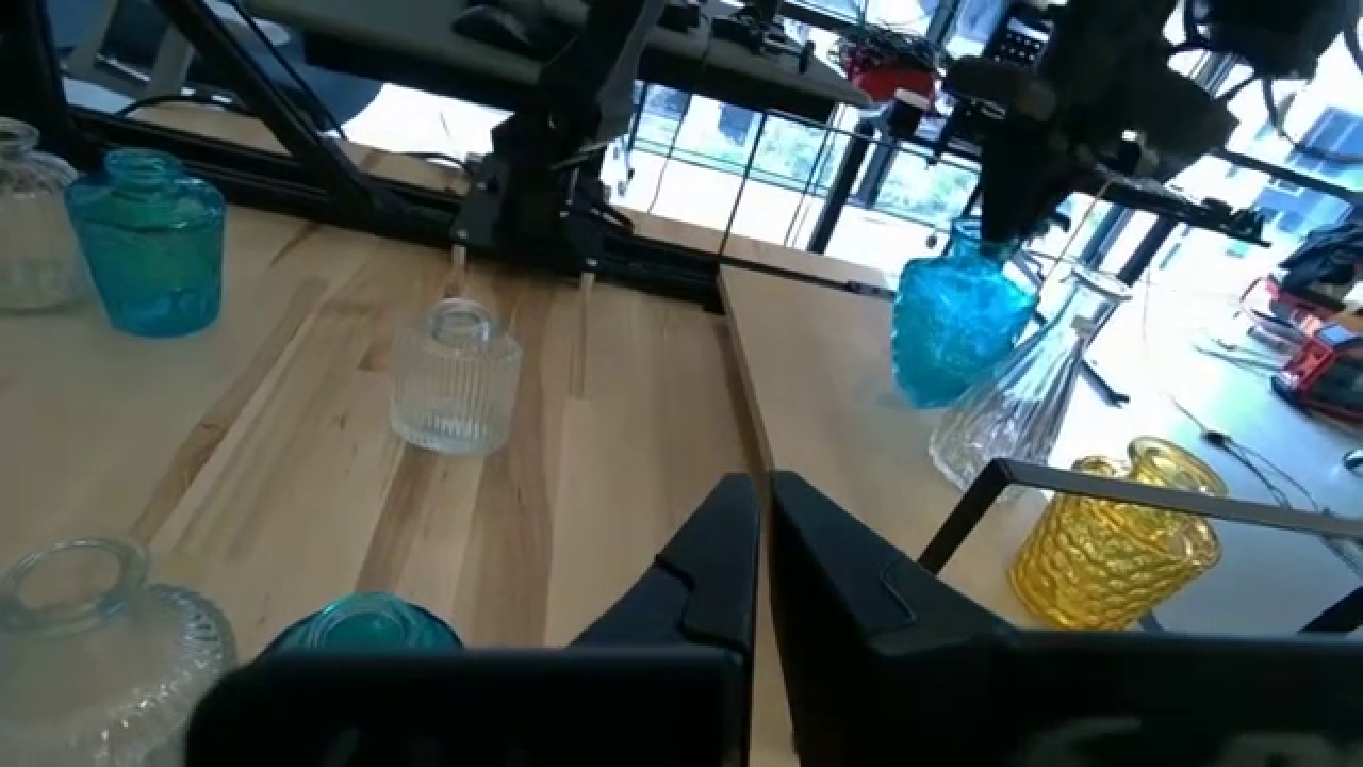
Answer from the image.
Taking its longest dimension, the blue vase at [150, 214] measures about 10.4 cm.
